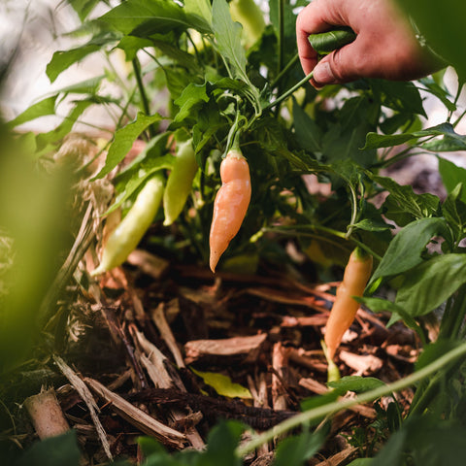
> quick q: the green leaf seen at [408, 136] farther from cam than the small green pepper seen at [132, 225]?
Nope
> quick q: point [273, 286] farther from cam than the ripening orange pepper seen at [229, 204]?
Yep
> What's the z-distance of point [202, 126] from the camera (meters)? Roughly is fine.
Point [202, 126] sits about 0.47 meters away.
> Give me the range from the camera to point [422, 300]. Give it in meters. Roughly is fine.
I'd say 0.39 meters.
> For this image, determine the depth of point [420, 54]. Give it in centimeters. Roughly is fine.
I'd say 42 centimeters.
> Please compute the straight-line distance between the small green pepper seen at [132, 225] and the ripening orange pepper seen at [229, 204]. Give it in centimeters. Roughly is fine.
It comes to 14 centimeters.
